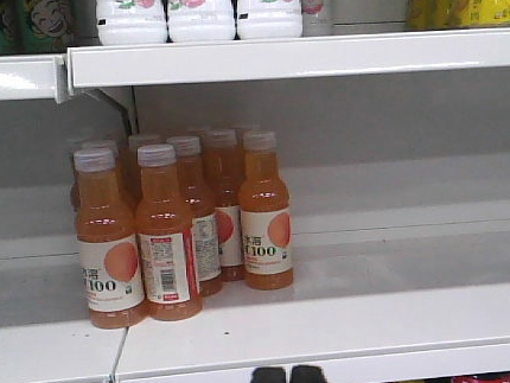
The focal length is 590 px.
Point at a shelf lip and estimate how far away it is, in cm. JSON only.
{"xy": [97, 66], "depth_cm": 46.6}
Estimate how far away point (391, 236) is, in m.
0.93
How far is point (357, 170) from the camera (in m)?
0.89
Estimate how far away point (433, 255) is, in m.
0.85
